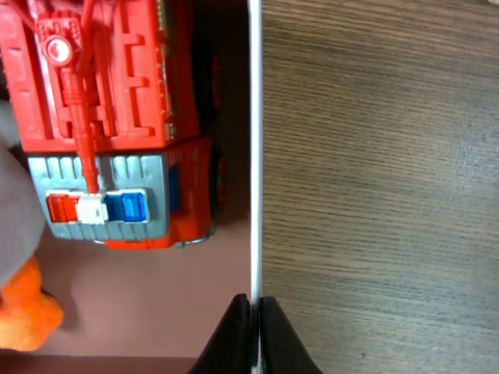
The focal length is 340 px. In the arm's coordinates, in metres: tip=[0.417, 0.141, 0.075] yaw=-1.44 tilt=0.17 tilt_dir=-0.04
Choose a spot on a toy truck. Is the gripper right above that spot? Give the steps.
Toy truck: at (112, 68)
Spot straight below the gripper: (257, 210)
Gap right in the image ≈ -0.041 m
Gap up in the image ≈ 0.065 m
Image right, in the arm's axes = (cos(yaw), sin(yaw)) = (cos(-1.44), sin(-1.44)) = (0.130, -0.991)
Image up, in the arm's axes = (-sin(yaw), cos(yaw)) = (0.991, 0.130)
Move = gap right × image right + gap up × image up = -0.041 × (0.130, -0.991) + 0.065 × (0.991, 0.130) = (0.059, 0.049) m
New position = tip + move = (0.417, 0.141) + (0.059, 0.049) = (0.476, 0.190) m
Distance to move = √(0.059² + 0.049²) = 0.077 m
Lined up (within 0.02 m)? 0.077 ≥ 0.02, so no
